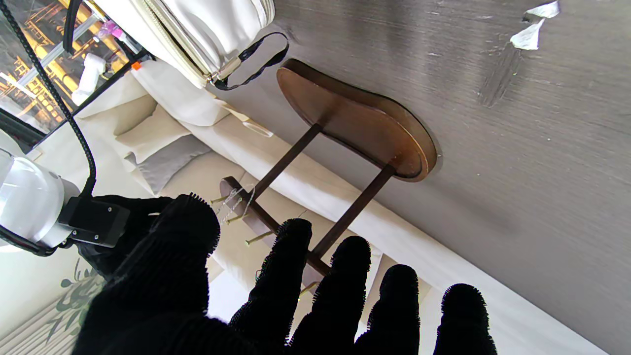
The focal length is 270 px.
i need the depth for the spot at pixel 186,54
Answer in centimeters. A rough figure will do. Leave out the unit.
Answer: 25
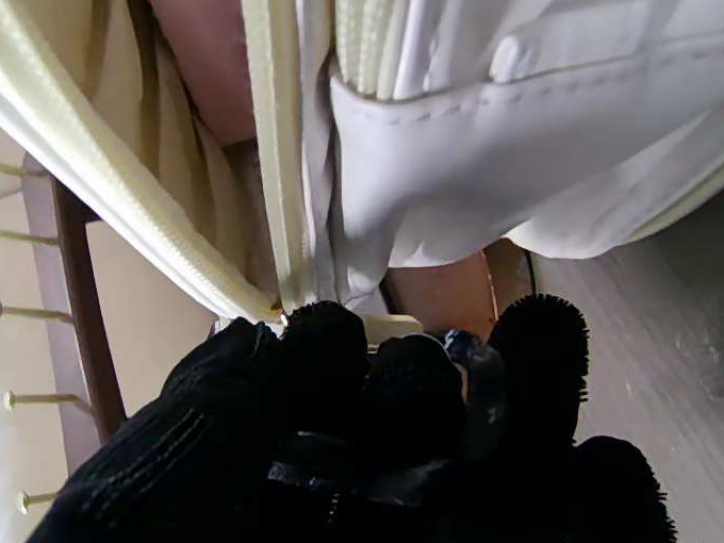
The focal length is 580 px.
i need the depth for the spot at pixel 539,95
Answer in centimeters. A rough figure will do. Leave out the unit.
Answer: 8
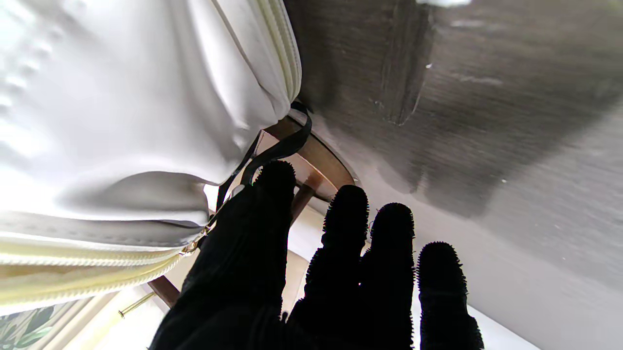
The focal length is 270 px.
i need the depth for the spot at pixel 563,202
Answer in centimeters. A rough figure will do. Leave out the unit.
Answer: 8
